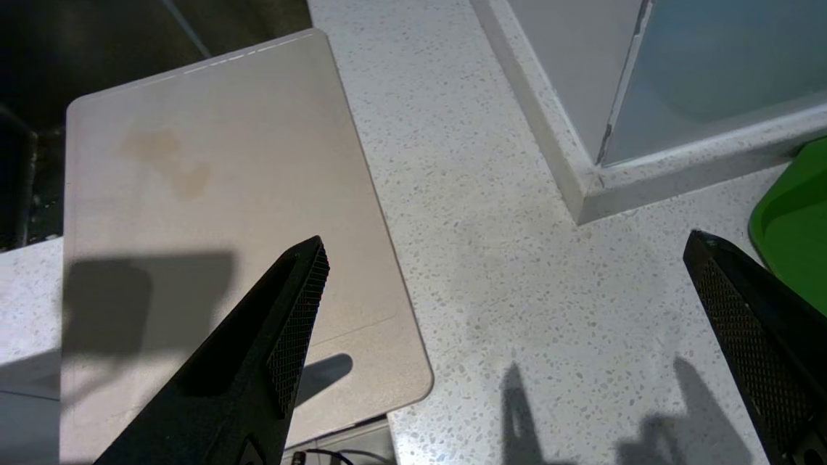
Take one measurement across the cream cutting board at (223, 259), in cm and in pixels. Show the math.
Real span ≈ 25.3 cm
Endpoints: (62, 308), (382, 212)
Apparent span = √((382 - 62)² + (308 - 212)²) = 334 px
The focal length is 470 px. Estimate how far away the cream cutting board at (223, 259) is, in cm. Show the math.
Distance = focal length · real span / apparent span = 470 · 25.3 / 334 = 35.6 cm
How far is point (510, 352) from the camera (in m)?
0.32
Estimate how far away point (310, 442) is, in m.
0.30
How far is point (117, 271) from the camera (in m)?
0.36
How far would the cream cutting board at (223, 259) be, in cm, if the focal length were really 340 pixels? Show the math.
Distance = focal length · real span / apparent span = 340 · 25.3 / 334 = 25.8 cm
